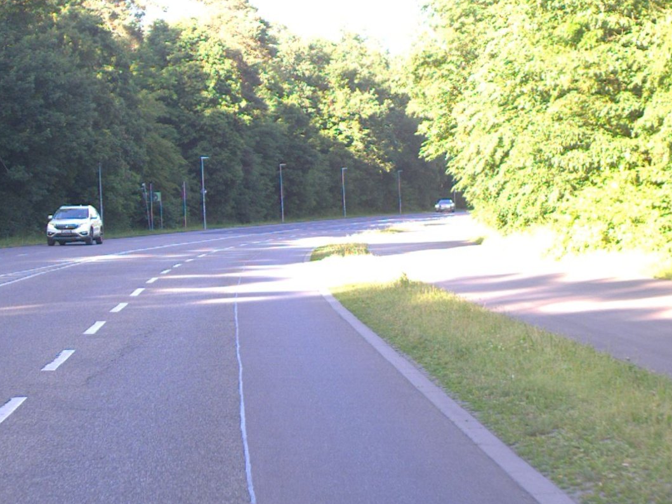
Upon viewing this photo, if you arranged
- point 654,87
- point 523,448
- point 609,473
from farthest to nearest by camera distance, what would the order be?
point 654,87, point 523,448, point 609,473

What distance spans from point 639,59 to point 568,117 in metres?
4.63

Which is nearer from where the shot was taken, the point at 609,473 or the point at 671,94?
the point at 609,473

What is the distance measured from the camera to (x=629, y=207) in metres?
47.9

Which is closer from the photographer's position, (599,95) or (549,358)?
(549,358)

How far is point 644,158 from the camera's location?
48.3 m

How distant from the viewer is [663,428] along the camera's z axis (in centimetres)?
1453

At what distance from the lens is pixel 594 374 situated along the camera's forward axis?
738 inches

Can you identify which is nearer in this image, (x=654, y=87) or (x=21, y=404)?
(x=21, y=404)

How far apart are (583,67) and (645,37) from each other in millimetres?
5516

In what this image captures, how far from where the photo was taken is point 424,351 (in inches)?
905

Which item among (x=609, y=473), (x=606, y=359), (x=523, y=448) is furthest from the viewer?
(x=606, y=359)

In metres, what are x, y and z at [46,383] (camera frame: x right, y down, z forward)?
(-2.53, 1.14, 18.88)

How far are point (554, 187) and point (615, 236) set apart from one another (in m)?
13.6

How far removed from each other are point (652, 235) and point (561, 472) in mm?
30289

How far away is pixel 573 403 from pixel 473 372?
365cm

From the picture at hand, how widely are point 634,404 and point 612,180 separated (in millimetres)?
38996

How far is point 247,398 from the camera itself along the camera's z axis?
1731 centimetres

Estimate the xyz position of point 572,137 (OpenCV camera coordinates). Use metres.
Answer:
(5.52, -2.65, 51.08)

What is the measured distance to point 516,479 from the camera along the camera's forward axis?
1255 centimetres

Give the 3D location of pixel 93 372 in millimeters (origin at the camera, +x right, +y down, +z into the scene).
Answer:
(-2214, 1100, 19796)

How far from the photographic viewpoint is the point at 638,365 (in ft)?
63.0

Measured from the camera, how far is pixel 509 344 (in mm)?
22747
